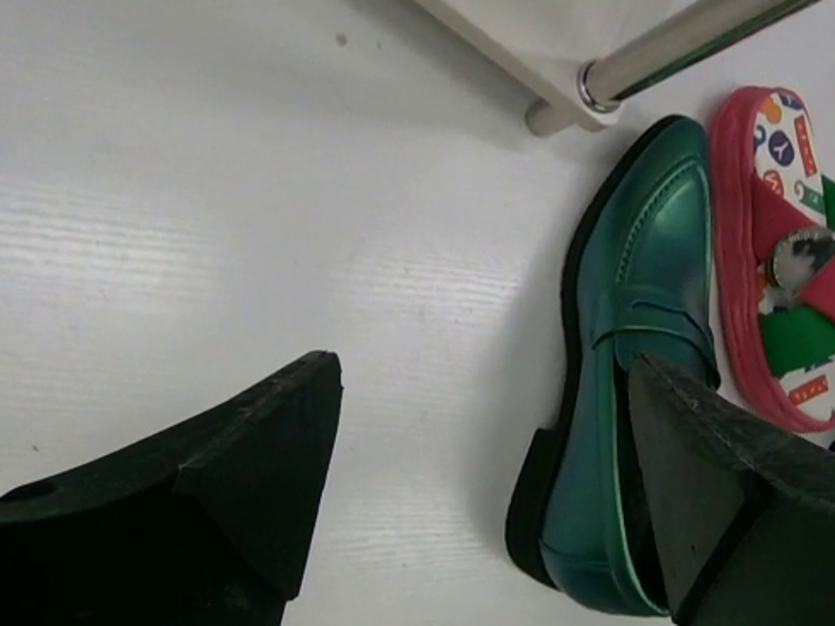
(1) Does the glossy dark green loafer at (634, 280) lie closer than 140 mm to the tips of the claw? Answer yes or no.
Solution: no
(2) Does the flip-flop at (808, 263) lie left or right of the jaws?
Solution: right
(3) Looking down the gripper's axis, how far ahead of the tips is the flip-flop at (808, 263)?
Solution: 20.2 cm
